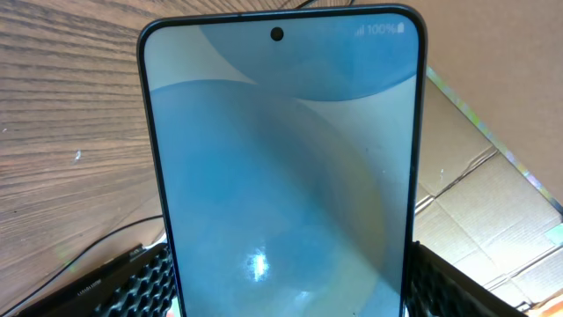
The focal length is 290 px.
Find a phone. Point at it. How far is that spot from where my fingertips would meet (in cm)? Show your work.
Where the fingertips would meet: pixel (279, 260), depth ≈ 9.5 cm
Phone: pixel (282, 91), depth ≈ 7.1 cm
Ahead = object depth - fingertip depth = 7.1 - 9.5 = -2.4 cm
Right of the fingertips ≈ 0.1 cm
Down from the fingertips ≈ -5.1 cm
Distance = sqrt(ahead^2 + right^2 + down^2) = sqrt((-2.4)^2 + 0.1^2 + (-5.1)^2) = 5.6 cm
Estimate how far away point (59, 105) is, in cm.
16.4
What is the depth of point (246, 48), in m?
0.07
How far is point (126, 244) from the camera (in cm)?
53.1
